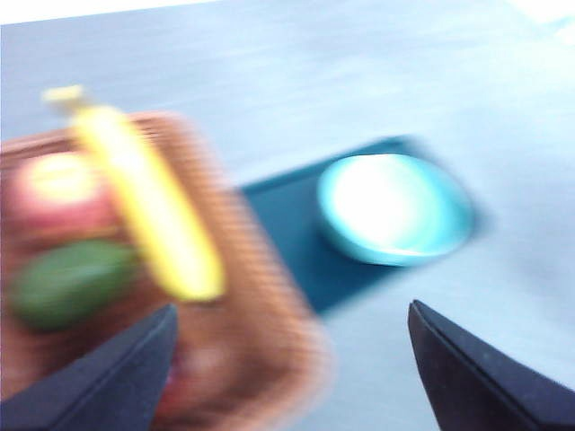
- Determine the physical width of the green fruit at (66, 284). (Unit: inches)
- 2.1 in or so.
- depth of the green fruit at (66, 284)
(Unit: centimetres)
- I'd say 27.6 cm.
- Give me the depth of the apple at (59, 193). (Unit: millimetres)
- I'd say 298 mm.
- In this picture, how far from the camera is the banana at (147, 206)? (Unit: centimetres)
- Close to 33.2 cm.
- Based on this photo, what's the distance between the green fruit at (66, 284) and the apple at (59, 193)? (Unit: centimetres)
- My estimate is 6.9 cm.
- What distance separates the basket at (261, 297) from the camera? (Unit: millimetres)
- About 307 mm.
